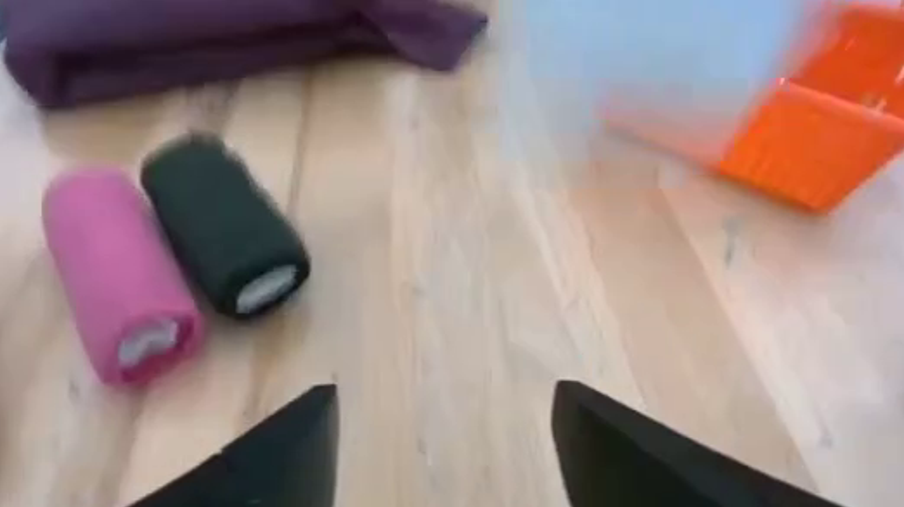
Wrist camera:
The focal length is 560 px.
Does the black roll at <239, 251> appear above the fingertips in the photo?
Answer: Yes.
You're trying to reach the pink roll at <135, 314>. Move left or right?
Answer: The answer is left.
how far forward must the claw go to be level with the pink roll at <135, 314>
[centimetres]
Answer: About 8.5 cm along the axis.
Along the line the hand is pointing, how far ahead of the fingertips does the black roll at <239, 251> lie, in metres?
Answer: About 0.114 m.
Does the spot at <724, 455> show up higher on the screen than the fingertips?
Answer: No.
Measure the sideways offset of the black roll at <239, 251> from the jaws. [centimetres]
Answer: Looks like 6.8 cm to the left.
